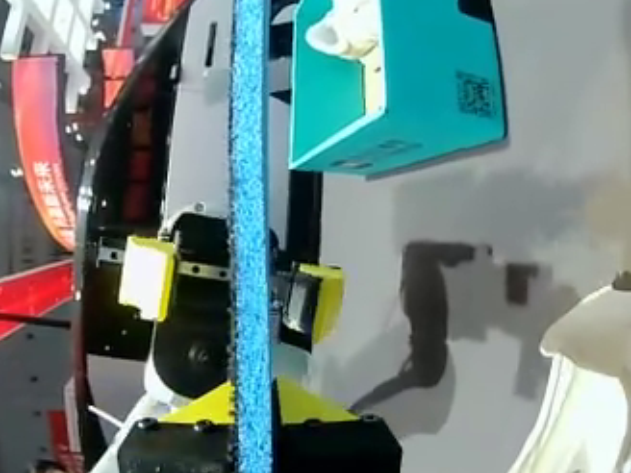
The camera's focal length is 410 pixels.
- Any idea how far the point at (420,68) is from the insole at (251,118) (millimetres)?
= 311
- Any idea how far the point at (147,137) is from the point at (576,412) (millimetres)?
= 2674
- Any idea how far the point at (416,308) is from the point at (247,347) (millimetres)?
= 495
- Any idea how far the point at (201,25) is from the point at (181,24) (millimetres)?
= 135
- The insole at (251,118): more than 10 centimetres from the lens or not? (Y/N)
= N
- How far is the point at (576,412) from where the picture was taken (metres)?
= 0.199
